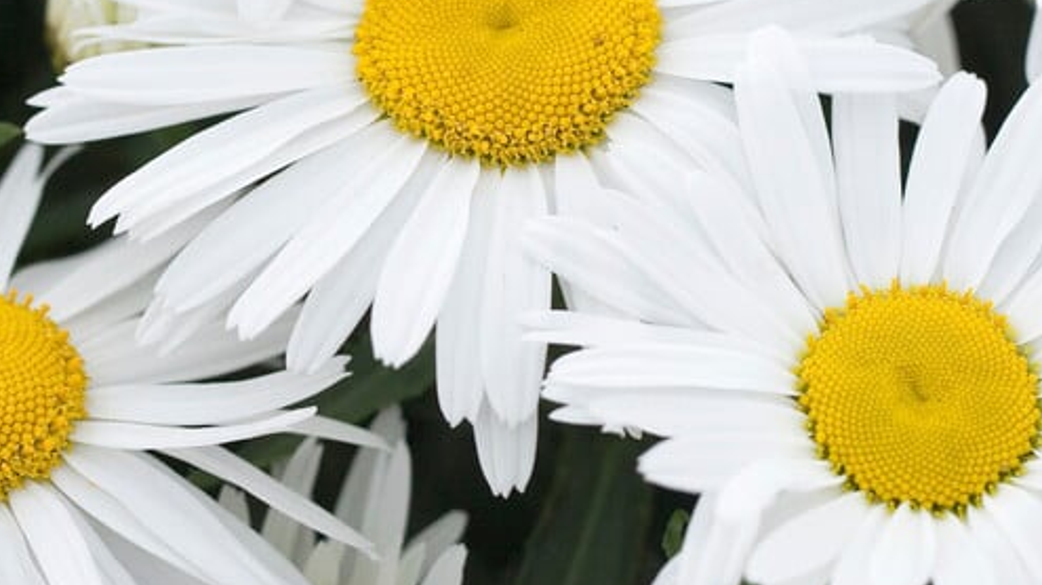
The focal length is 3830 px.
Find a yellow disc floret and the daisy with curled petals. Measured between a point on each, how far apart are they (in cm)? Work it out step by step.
Yellow disc floret: pixel (510, 41), depth ≈ 31.6 cm
Daisy with curled petals: pixel (491, 66), depth ≈ 31.5 cm
Offset in the image plane ≈ 0.3 cm
Depth offset = 31.6 − 31.5 = 0.1 cm
Distance = √(offset in the image plane² + depth offset²) = √(0.3² + 0.1²) = 0.3 cm
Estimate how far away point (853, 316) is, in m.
0.302
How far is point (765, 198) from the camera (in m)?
0.304
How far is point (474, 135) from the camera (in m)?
0.313
